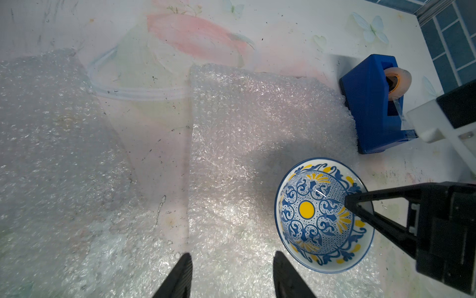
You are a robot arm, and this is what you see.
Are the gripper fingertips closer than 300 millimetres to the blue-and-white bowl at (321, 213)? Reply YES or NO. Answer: YES
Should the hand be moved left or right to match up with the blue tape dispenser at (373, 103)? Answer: right
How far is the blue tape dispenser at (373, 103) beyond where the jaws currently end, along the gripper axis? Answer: 23.3 centimetres
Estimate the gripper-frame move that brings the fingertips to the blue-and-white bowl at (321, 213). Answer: right 12.2 centimetres, then down 8.1 centimetres, then forward 11.1 centimetres
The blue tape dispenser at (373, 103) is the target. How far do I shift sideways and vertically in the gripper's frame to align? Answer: right 24.2 centimetres, then up 3.7 centimetres
